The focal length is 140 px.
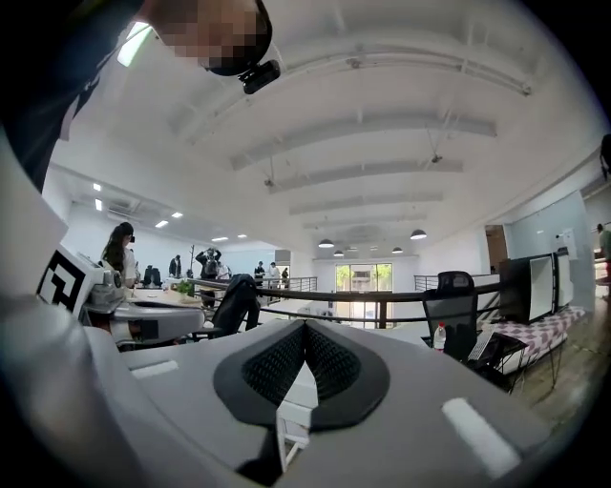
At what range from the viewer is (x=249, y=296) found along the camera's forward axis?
50.70 inches
